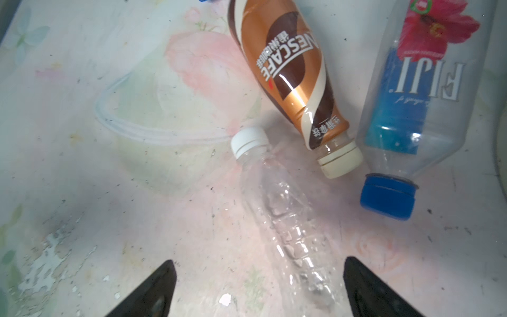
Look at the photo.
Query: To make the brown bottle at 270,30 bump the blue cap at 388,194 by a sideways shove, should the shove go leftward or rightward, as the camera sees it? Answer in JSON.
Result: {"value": "rightward"}
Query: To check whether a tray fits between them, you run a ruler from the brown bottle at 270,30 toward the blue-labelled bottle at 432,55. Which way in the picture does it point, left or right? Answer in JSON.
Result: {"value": "right"}
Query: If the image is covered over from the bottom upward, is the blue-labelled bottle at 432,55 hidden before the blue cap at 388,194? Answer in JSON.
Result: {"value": "no"}
